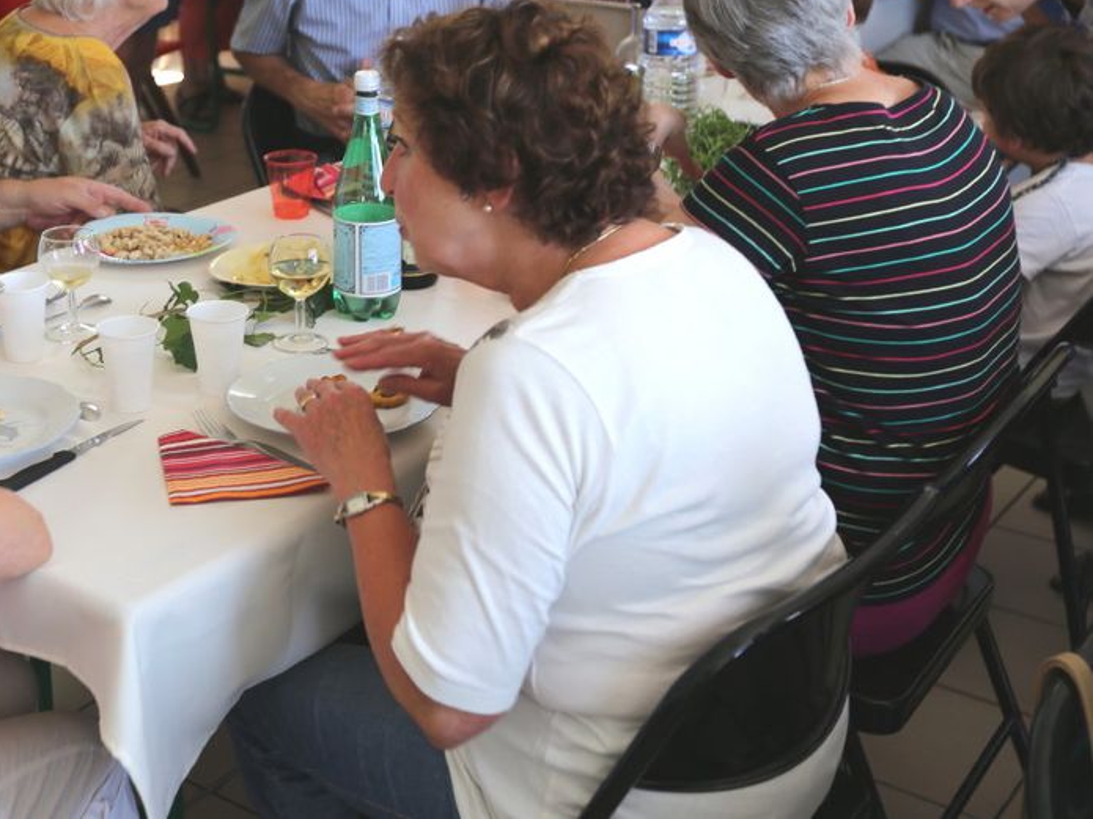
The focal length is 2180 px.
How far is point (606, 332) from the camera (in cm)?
202.1
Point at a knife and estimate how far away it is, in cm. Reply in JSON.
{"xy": [60, 458], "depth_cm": 235.5}
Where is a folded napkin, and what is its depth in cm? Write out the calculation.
Position in the image: (225, 472)
Opposite edges: (158, 458), (327, 486)
Span in the image = √((327 - 158)² + (486 - 458)²) = 171 px
True span ≈ 18.3 cm
Distance = focal length × true span / span in the image = 2180 × 18.3 / 171 = 233.3 cm
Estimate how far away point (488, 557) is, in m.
1.991
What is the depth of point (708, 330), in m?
2.072
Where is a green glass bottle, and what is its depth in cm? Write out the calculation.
Position in the image: (367, 214)
Opposite edges: (364, 71), (367, 321)
Span in the image = √((367 - 364)² + (321 - 71)²) = 250 px
True span ≈ 30.8 cm
Distance = focal length × true span / span in the image = 2180 × 30.8 / 250 = 268.6 cm
